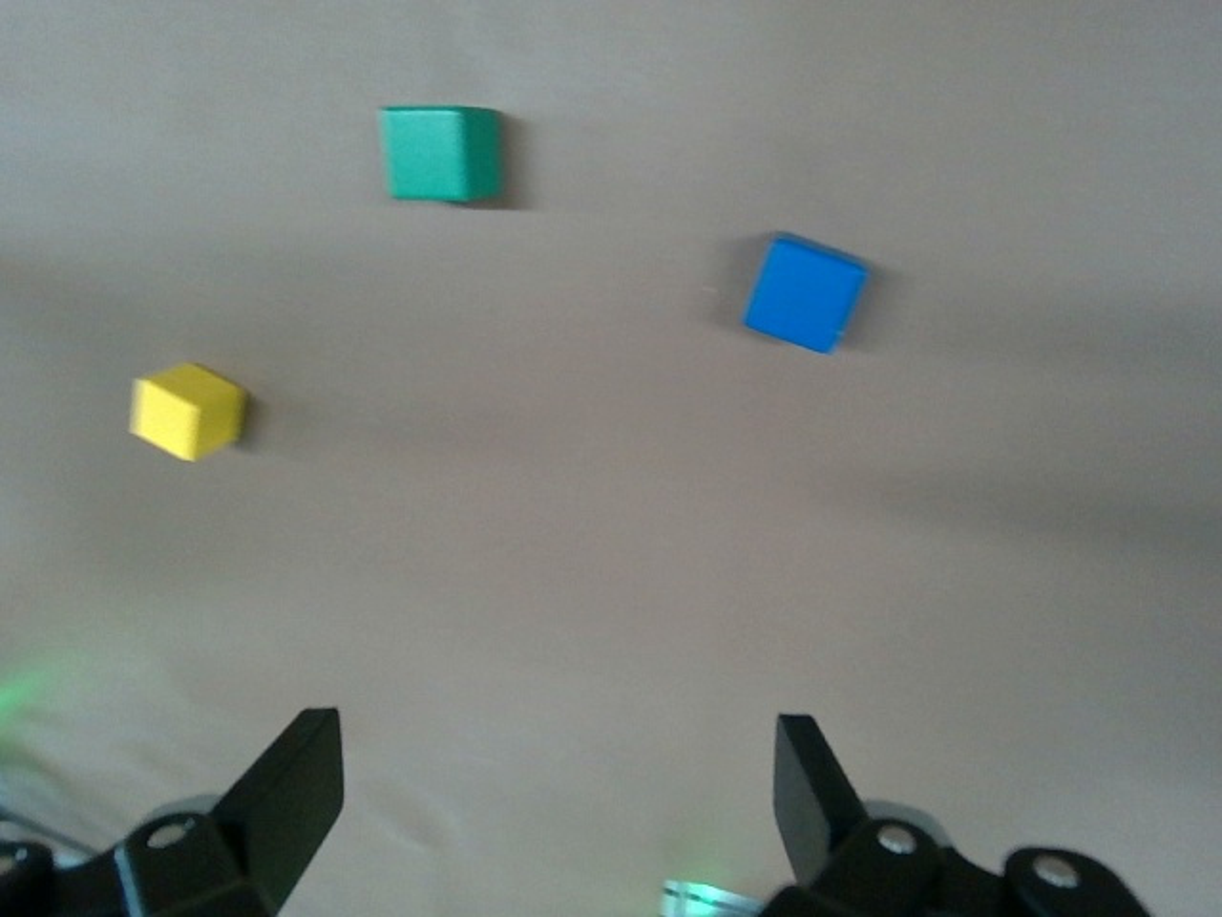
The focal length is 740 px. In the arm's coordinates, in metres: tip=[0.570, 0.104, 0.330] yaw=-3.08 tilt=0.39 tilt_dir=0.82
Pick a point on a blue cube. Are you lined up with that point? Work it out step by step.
Blue cube: at (808, 285)
Where the gripper would land: (745, 365)
Error right in the picture ≈ 0.036 m
Error up in the picture ≈ 0.057 m
Picture right, in the arm's axes = (cos(yaw), sin(yaw)) = (cos(-3.08), sin(-3.08)) = (-0.998, -0.062)
Picture up, in the arm's axes = (-sin(yaw), cos(yaw)) = (0.062, -0.998)
Move = error right × picture right + error up × picture up = 0.036 × (-0.998, -0.062) + 0.057 × (0.062, -0.998) = (-0.032, -0.059) m
New position = tip + move = (0.570, 0.104) + (-0.032, -0.059) = (0.538, 0.045) m
Length of the move = √((-0.032)² + (-0.059)²) = 0.067 m
Lined up (within 0.02 m)? 0.067 ≥ 0.02, so no
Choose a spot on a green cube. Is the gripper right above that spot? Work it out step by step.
Green cube: at (443, 148)
Where the gripper would land: (745, 365)
Error right in the picture ≈ -0.165 m
Error up in the picture ≈ 0.127 m
Picture right, in the arm's axes = (cos(yaw), sin(yaw)) = (cos(-3.08), sin(-3.08)) = (-0.998, -0.062)
Picture up, in the arm's axes = (-sin(yaw), cos(yaw)) = (0.062, -0.998)
Move = error right × picture right + error up × picture up = -0.165 × (-0.998, -0.062) + 0.127 × (0.062, -0.998) = (0.173, -0.117) m
New position = tip + move = (0.570, 0.104) + (0.173, -0.117) = (0.743, -0.013) m
Length of the move = √(0.173² + (-0.117)²) = 0.209 m
Lined up (within 0.02 m)? 0.209 ≥ 0.02, so no
